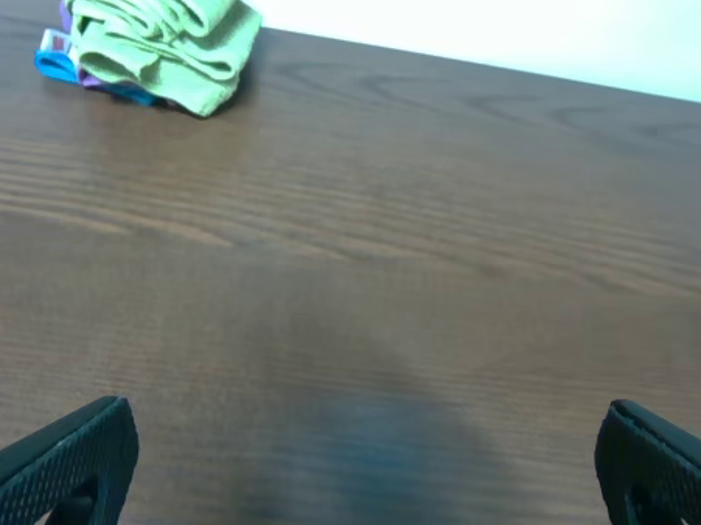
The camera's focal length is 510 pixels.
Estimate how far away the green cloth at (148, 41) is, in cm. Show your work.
Actual size ≈ 13.9 cm
Edges: (73, 41), (254, 41)
Size in pixels = 254 − 73 = 181 px
Distance from the camera = focal length × actual size / size in pixels = 510 × 13.9 / 181 = 39.2 cm
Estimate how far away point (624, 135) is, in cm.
53.0
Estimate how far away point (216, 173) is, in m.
0.365
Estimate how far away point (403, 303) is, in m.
0.308
